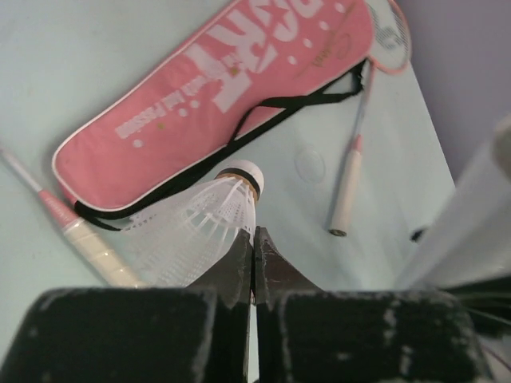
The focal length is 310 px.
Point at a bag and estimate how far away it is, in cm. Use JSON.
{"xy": [265, 59], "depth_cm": 51.4}
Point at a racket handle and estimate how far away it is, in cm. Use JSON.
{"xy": [88, 242], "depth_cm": 32.7}
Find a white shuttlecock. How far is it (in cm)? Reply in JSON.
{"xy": [180, 235], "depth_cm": 16.1}
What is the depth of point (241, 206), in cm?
15.3
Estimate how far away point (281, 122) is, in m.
0.522
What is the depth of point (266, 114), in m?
0.494
